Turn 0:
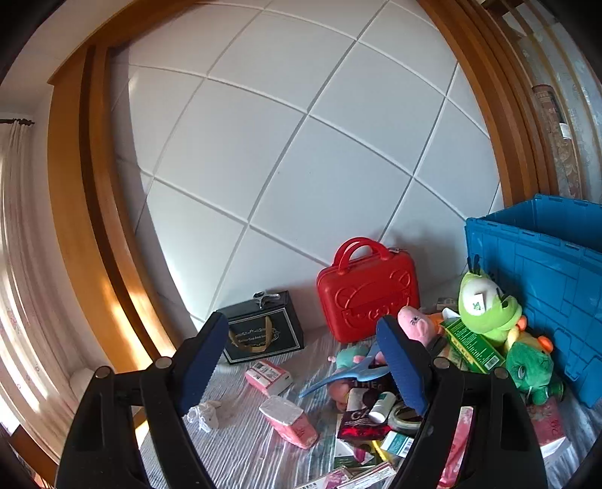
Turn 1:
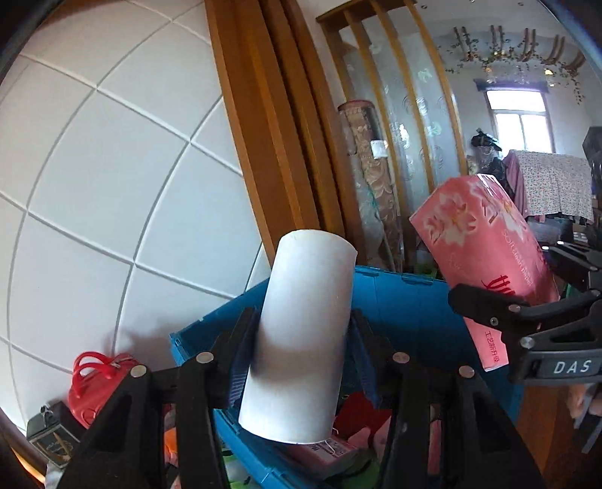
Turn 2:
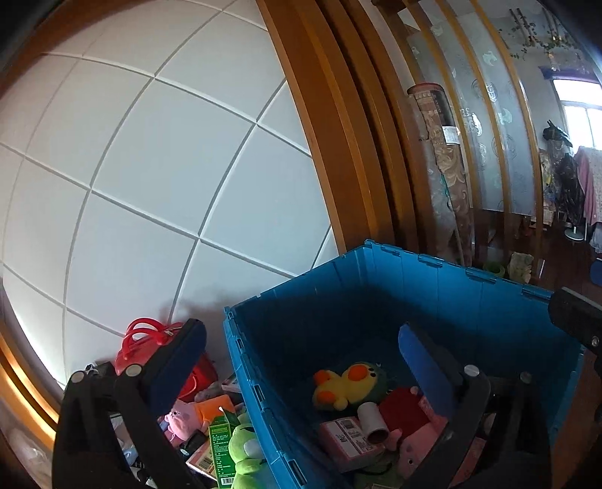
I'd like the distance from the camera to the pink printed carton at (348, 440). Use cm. 31.1
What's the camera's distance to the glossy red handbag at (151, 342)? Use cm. 53.1
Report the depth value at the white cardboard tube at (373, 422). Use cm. 33.2
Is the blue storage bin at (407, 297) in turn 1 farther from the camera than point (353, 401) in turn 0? yes
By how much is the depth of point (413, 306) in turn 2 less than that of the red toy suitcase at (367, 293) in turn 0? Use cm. 13.8
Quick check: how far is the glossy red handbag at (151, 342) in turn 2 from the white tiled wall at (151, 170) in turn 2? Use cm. 51.4
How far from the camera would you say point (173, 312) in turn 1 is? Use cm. 64.8
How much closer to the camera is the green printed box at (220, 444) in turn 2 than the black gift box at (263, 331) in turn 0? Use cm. 36.8
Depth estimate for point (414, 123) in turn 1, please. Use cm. 105.9
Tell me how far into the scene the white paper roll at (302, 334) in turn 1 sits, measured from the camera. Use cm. 8.3
